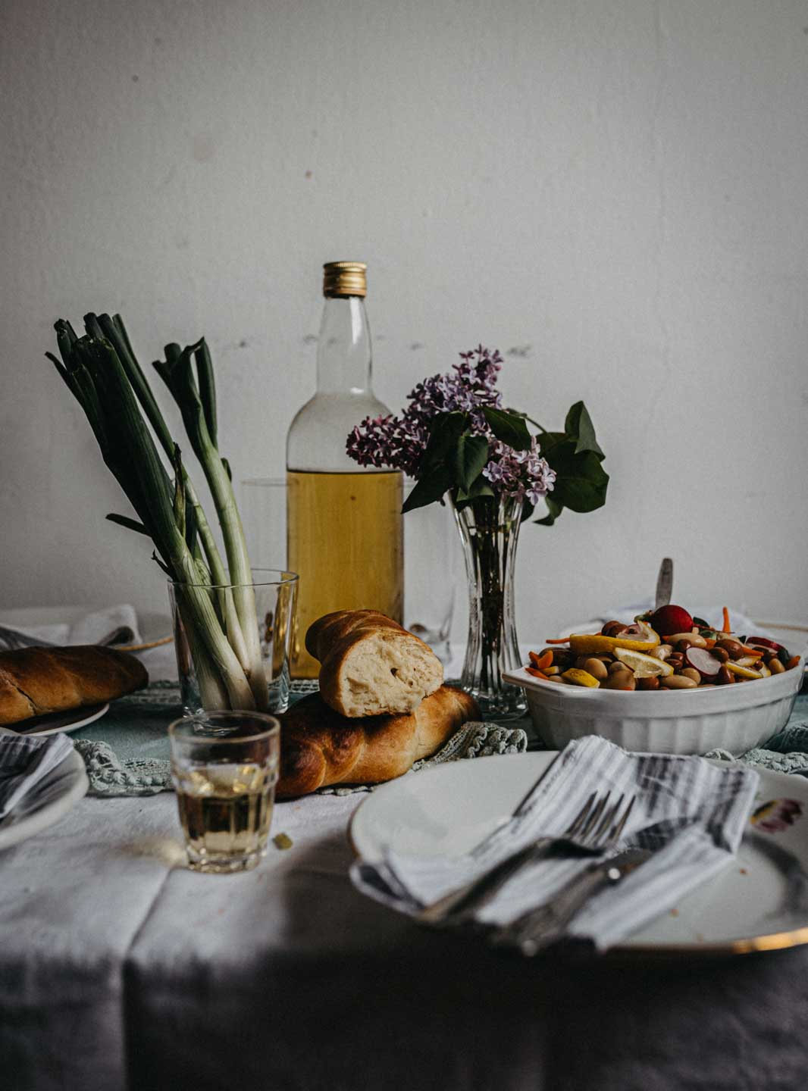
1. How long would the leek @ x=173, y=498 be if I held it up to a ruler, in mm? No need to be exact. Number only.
294
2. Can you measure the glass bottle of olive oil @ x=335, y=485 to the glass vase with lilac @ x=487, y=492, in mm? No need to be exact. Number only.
180
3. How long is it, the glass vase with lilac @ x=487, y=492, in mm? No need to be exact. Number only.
264
